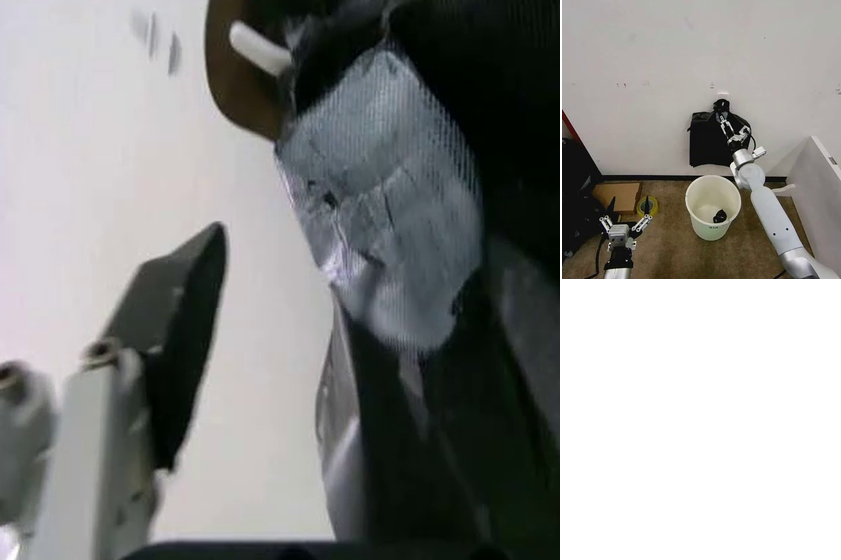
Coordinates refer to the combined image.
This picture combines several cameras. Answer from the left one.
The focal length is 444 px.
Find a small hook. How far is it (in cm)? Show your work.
Location: (259, 49)
Opposite edges: (229, 33), (286, 67)
Apparent span = √((286 − 229)² + (67 − 33)²) = 66 px
Real span ≈ 2.0 cm
Distance from the camera = focal length × real span / apparent span = 444 × 2.0 / 66 = 13.5 cm
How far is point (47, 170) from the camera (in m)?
0.318
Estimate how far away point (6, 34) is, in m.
0.277
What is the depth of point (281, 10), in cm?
14.0
